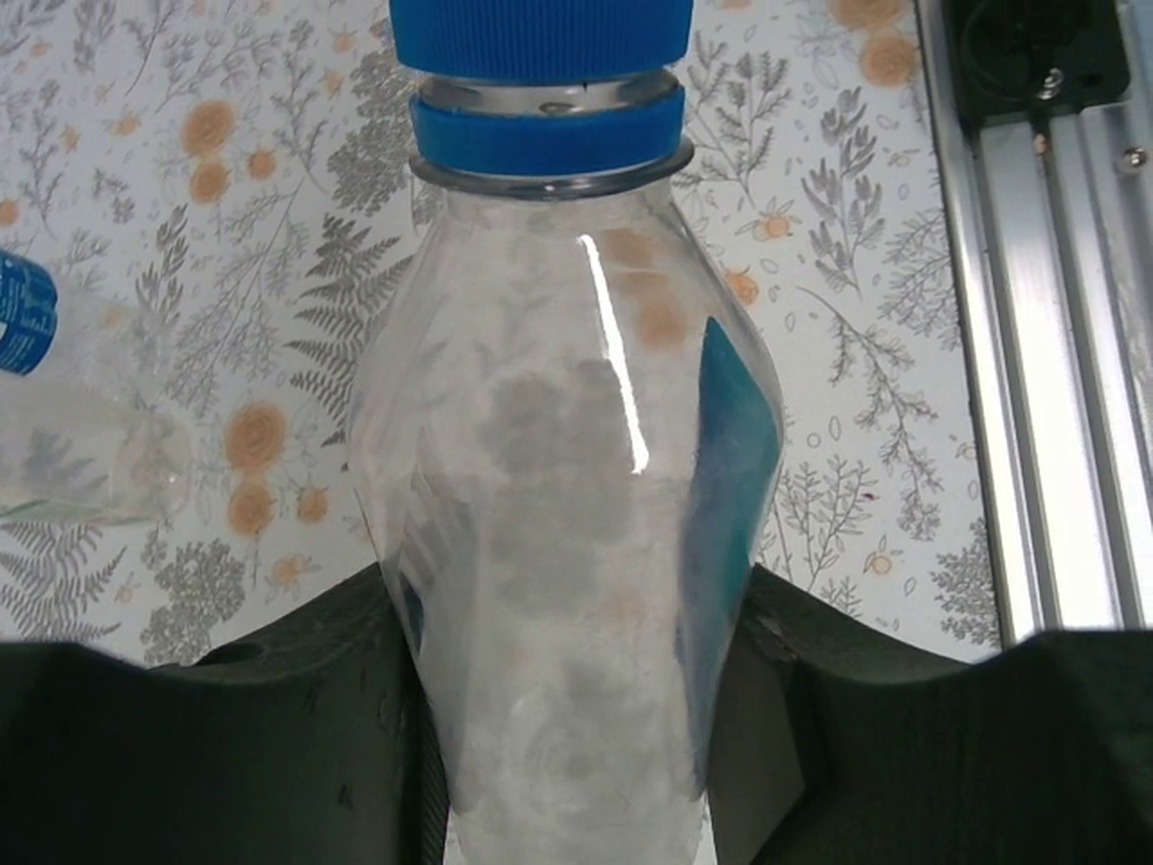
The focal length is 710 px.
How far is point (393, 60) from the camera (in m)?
0.431
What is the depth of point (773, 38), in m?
0.374
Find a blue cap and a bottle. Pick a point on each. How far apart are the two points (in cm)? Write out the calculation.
Blue cap: at (487, 40), depth ≈ 6.1 cm
Bottle: at (85, 458), depth ≈ 38.5 cm
Offset in the image plane ≈ 26.4 cm
Depth offset = 38.5 - 6.1 = 32.4 cm
Straight-line distance = sqrt(offset in the image plane^2 + depth offset^2) = sqrt(26.4^2 + 32.4^2) = 41.8 cm
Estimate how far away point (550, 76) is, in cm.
6.1
